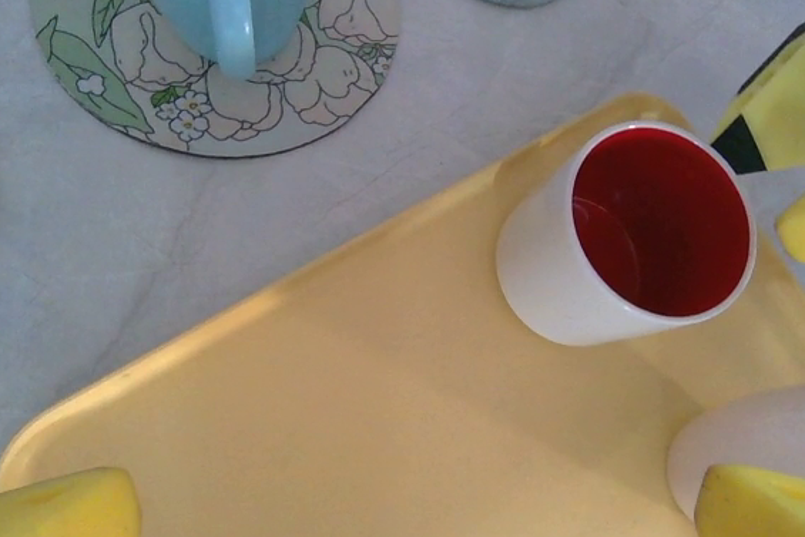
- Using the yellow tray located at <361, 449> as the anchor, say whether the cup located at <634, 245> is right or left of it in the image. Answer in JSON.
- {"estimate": "right"}
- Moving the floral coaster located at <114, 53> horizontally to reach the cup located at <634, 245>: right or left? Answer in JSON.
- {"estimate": "right"}
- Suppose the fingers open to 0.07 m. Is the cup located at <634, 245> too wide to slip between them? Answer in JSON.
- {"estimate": true}
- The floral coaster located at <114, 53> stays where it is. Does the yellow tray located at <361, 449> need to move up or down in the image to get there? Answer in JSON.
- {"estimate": "up"}
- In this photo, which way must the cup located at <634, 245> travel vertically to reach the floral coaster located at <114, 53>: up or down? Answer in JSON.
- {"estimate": "up"}
